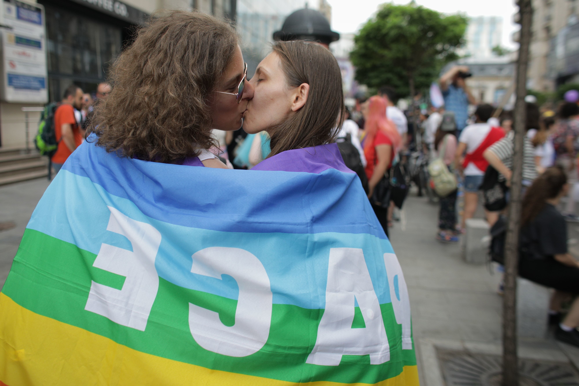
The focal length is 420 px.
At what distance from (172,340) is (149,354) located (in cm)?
7

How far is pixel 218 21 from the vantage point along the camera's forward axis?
1423 mm

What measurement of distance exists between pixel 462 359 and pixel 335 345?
2370mm

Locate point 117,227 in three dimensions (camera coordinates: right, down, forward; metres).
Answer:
(-0.52, 0.10, 1.26)

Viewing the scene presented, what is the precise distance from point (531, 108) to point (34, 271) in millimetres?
5867

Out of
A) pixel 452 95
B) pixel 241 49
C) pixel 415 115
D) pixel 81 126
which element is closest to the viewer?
pixel 241 49

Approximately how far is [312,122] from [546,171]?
3.03 m

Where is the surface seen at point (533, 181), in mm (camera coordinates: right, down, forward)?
(2367, -111, 4066)

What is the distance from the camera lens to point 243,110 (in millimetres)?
1619

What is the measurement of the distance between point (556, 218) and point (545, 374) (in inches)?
48.7

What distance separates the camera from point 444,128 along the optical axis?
715cm

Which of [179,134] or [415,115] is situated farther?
[415,115]

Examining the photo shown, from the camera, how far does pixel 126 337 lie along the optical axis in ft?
3.89

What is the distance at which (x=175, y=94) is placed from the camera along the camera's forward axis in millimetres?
1269

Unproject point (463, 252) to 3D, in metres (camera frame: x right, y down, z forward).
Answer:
(2.32, 0.80, 5.59)

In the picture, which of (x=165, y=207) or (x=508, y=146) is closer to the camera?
(x=165, y=207)

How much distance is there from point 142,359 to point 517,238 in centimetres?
243

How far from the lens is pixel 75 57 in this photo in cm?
1146

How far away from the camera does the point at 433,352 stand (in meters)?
3.15

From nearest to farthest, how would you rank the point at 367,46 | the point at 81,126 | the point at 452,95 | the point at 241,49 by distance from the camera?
the point at 241,49, the point at 81,126, the point at 452,95, the point at 367,46

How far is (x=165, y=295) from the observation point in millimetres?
1207

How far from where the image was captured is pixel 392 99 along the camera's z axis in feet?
23.5

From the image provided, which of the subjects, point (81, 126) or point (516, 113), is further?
point (81, 126)
